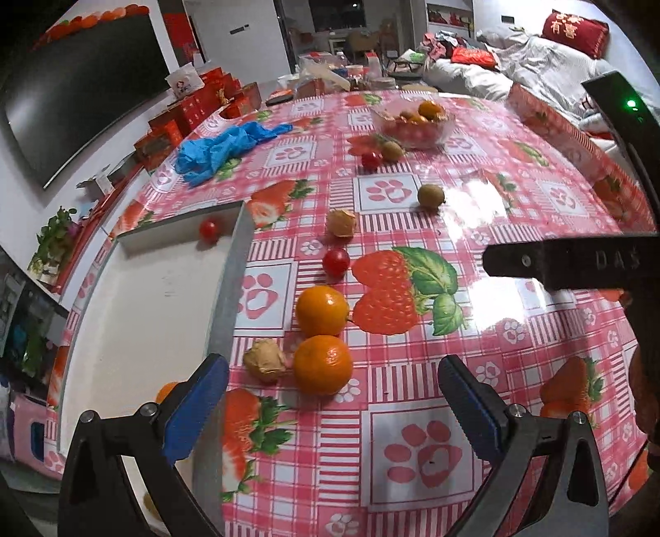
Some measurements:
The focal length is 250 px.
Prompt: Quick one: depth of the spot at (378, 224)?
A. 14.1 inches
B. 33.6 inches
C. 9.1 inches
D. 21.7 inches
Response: C

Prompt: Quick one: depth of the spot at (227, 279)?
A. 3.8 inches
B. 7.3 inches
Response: B

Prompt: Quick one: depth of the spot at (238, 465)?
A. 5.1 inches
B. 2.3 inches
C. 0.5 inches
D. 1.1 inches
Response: A

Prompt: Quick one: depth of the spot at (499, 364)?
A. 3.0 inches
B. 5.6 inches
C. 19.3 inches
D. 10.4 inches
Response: B

